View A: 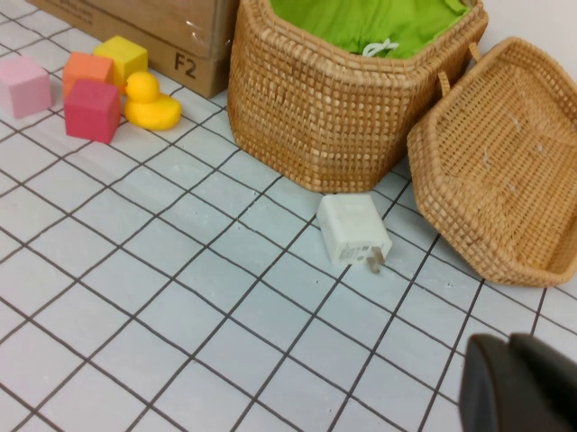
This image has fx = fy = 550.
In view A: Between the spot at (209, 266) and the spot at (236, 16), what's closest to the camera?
The spot at (209, 266)
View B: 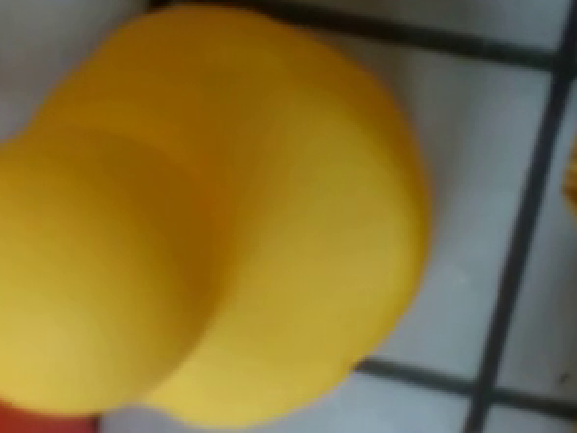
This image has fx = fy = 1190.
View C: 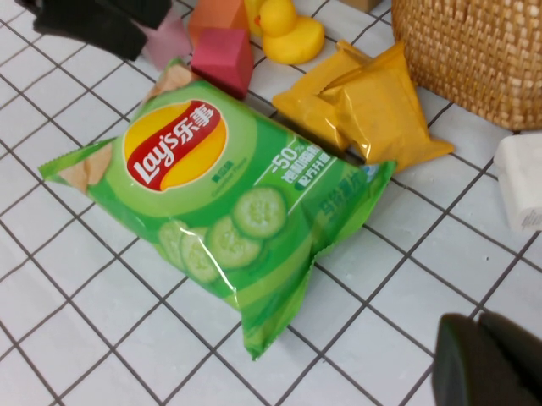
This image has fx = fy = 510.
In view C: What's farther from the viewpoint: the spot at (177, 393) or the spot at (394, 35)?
The spot at (394, 35)
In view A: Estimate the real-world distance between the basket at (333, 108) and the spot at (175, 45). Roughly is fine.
200 millimetres
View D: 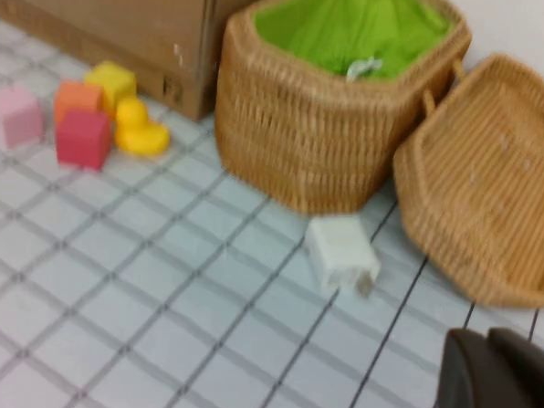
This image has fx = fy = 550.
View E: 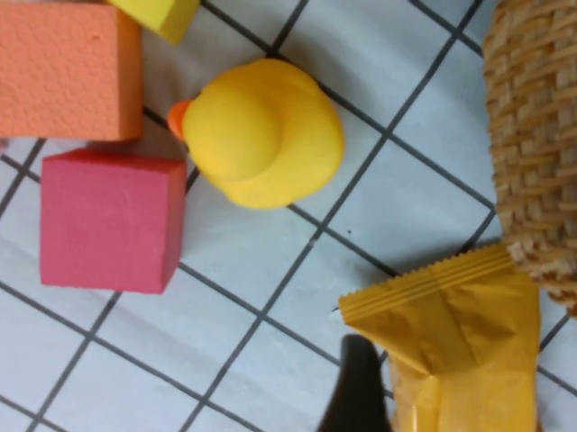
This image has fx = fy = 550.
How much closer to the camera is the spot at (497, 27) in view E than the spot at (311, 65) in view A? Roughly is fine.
252 millimetres
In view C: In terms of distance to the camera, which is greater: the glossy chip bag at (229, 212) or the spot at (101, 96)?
The spot at (101, 96)
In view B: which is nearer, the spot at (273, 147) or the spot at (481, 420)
The spot at (273, 147)
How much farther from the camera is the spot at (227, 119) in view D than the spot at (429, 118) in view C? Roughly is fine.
138 millimetres
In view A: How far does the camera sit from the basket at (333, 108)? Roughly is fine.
430 millimetres
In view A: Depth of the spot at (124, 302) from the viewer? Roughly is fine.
370 millimetres
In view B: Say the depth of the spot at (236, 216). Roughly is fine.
123 millimetres
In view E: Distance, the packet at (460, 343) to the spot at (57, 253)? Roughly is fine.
129 millimetres
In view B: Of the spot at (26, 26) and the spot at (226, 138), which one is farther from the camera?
The spot at (26, 26)
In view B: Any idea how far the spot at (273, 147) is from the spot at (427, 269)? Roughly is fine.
35 millimetres
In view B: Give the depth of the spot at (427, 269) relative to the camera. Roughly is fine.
149 millimetres
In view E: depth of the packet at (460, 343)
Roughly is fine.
179 millimetres
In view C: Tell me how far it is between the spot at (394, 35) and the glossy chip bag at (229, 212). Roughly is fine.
211 millimetres
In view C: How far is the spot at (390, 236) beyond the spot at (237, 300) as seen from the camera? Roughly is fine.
48 millimetres
